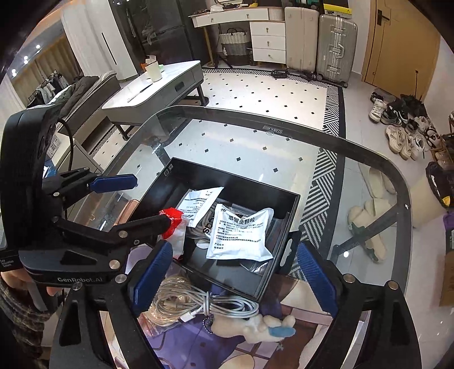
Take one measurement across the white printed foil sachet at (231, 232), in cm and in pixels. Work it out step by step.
Real span ≈ 6.4 cm
Opposite edges: (211, 231), (265, 234)
Apparent span = √((265 - 211)² + (234 - 231)²) = 54 px
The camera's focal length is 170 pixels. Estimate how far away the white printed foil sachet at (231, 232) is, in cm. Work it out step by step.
Distance from the camera = focal length × real span / apparent span = 170 × 6.4 / 54 = 20.1 cm
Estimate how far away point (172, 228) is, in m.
0.20
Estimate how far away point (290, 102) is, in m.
1.07
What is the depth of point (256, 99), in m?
1.12
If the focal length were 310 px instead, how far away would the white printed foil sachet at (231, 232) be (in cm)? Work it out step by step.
Distance from the camera = focal length × real span / apparent span = 310 × 6.4 / 54 = 36.7 cm
